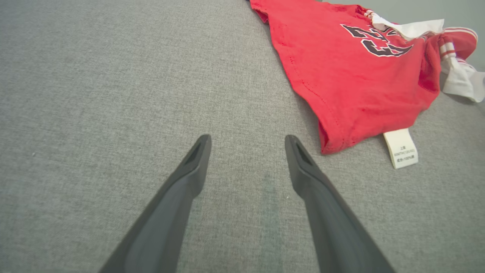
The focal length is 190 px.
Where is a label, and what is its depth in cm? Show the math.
Position in the image: (401, 148)
Edge pixels: (396, 130), (407, 166)
Span in pixels = sqrt((407 - 396)^2 + (166 - 130)^2) = 38 px
Physical span: about 3.1 cm
Depth = focal length * physical span / span in pixels = 190 * 3.1 / 38 = 15.5 cm
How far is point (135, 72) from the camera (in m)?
0.158
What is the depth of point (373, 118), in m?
0.157
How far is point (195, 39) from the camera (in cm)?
19.6
